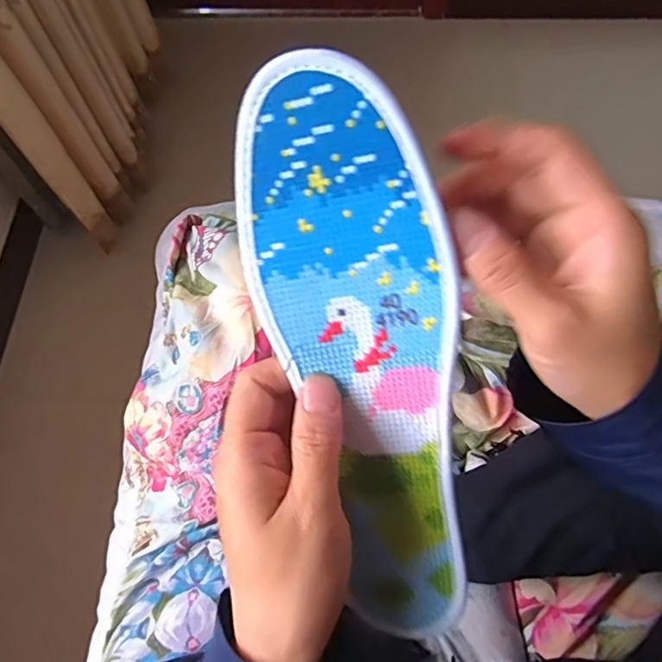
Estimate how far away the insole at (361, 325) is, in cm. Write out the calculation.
Endpoints: (280, 55), (461, 610)
True span: about 23.4 cm
Span in pixels = sqrt((461 - 280)^2 + (610 - 55)^2) = 584 px
Focal length: about 530 px
Depth = focal length * true span / span in pixels = 530 * 23.4 / 584 = 21.2 cm
